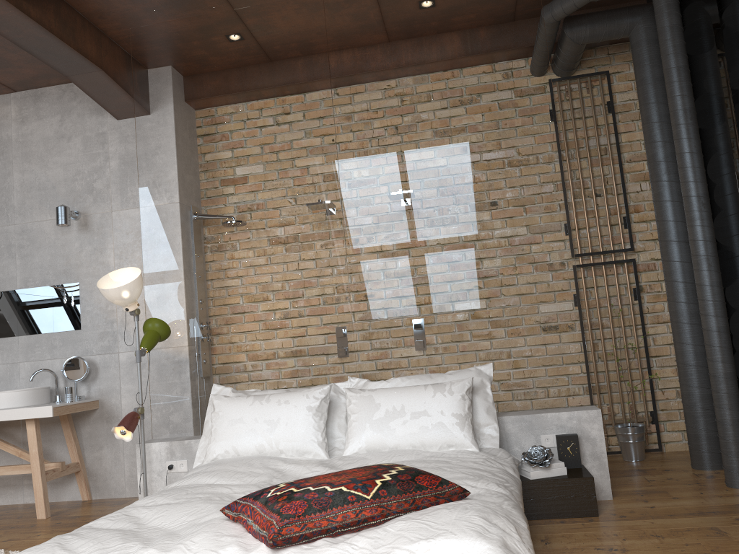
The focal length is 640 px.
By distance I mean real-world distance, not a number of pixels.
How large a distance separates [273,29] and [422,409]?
2.75 m

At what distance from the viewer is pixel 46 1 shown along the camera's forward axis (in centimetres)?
395

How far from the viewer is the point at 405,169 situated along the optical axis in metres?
4.12

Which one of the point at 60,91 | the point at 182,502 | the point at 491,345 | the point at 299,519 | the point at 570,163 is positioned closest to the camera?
the point at 299,519

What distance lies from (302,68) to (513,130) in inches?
57.5

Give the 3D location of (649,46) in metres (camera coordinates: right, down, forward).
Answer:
(1.89, -1.55, 4.30)

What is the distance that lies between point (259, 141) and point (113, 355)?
6.89 ft

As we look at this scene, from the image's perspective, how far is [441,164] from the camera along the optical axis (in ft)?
13.4

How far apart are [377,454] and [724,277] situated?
95.1 inches

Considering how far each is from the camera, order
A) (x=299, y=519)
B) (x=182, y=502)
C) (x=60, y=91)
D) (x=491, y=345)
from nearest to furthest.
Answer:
(x=299, y=519), (x=182, y=502), (x=491, y=345), (x=60, y=91)

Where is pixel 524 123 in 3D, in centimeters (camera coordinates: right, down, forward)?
(97, -96, 403)

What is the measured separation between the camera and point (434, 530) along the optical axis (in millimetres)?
1893

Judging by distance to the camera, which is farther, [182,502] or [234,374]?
[234,374]

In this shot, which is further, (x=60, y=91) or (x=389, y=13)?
(x=60, y=91)

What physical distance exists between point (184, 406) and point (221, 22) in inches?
104

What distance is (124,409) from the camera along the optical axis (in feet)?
16.2

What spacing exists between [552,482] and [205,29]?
3661 millimetres

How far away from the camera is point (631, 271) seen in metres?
4.77

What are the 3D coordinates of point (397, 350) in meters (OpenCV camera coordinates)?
(0.17, 0.46, 4.02)

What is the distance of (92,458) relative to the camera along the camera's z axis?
4955 millimetres

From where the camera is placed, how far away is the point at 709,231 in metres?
3.67

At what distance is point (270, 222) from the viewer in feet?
13.9

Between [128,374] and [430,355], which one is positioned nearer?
[430,355]
